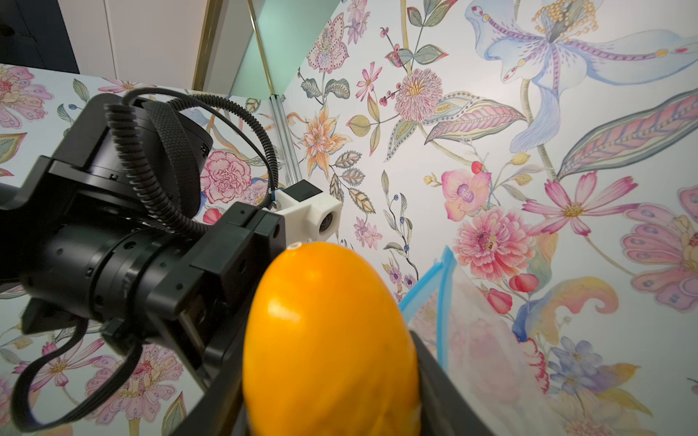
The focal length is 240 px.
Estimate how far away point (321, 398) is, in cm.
6.1
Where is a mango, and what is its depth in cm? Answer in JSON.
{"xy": [332, 340], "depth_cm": 6.5}
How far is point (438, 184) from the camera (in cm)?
44.7
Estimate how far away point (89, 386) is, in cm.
46.3
